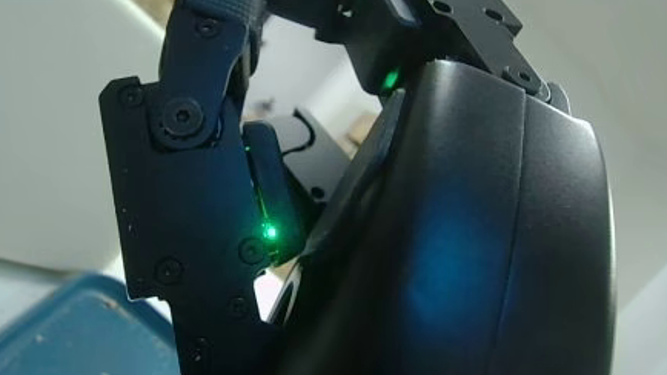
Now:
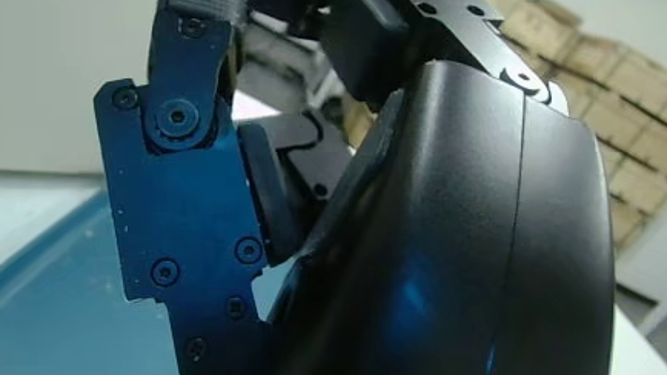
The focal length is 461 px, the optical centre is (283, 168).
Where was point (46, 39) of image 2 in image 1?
[69, 142]
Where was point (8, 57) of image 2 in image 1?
[27, 150]
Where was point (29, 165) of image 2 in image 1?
out of view
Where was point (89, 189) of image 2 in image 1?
[47, 285]
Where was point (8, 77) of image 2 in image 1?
[18, 167]
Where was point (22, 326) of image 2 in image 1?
out of view
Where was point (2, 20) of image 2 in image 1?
[38, 118]
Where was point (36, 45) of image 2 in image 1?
[57, 144]
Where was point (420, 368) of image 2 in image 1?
on the gripper
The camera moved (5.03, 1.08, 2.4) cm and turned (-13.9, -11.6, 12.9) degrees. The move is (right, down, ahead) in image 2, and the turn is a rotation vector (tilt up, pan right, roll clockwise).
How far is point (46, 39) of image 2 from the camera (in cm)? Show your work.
In image 1: (69, 142)
Lens distortion: small
With the camera's turn undone = (69, 142) rotated by (13.9, 11.6, -12.9) degrees = (156, 70)
Parallax in x = 156 - 46 = 110 px
Pixels from centre = 156 - 283 = -127 px
Depth = (focal length * move right - pixels from centre * move ahead) / parallax = (461 * 5.03 - (-127) * 2.4) / 110 = (2318.83 - (-304.8)) / 110 = 2623.63 / 110 = 23.9 cm
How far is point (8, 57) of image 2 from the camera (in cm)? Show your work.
In image 1: (27, 150)
Lens distortion: small
With the camera's turn undone = (27, 150) rotated by (13.9, 11.6, -12.9) degrees = (123, 87)
Parallax in x = 123 - 8 = 115 px
Pixels from centre = 123 - 283 = -160 px
Depth = (focal length * move right - pixels from centre * move ahead) / parallax = (461 * 5.03 - (-160) * 2.4) / 115 = (2318.83 - (-384)) / 115 = 2702.83 / 115 = 23.5 cm
